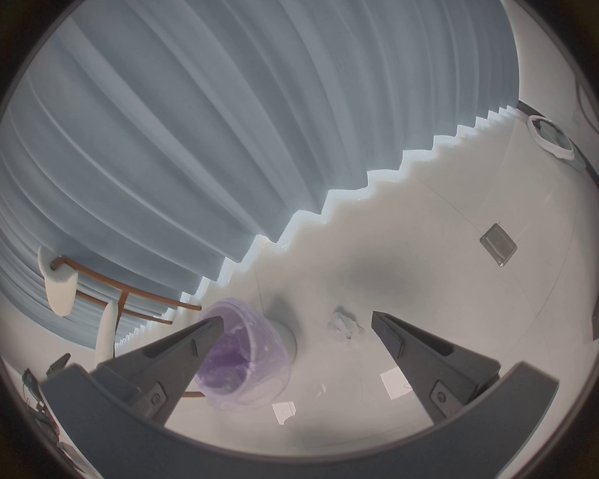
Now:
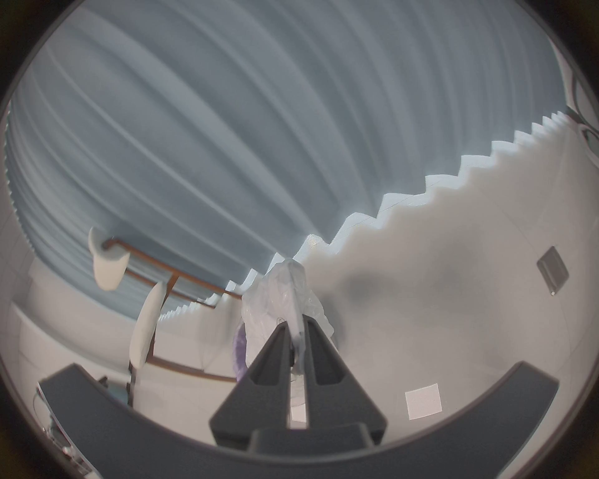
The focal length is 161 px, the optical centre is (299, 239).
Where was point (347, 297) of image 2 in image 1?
[299, 292]
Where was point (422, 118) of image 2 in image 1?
[361, 116]
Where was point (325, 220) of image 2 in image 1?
[270, 220]
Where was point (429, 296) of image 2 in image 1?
[377, 282]
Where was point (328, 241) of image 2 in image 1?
[275, 240]
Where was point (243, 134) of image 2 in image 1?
[181, 137]
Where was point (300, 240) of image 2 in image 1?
[248, 241]
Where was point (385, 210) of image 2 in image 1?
[329, 206]
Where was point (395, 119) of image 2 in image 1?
[333, 118]
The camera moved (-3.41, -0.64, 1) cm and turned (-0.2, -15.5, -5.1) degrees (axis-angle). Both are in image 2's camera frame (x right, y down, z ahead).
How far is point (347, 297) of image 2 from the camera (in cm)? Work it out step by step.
In image 1: (299, 292)
Lens distortion: small
With the camera's turn undone = (299, 292) rotated by (0.2, 15.5, 5.1) degrees = (339, 295)
Parallax in x = 339 - 347 = -8 px, too small to triangulate
Estimated depth ≈ 52.5 cm
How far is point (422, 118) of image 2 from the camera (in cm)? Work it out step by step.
In image 1: (361, 116)
Lens distortion: too large to triangulate
Estimated depth ≈ 33.4 cm
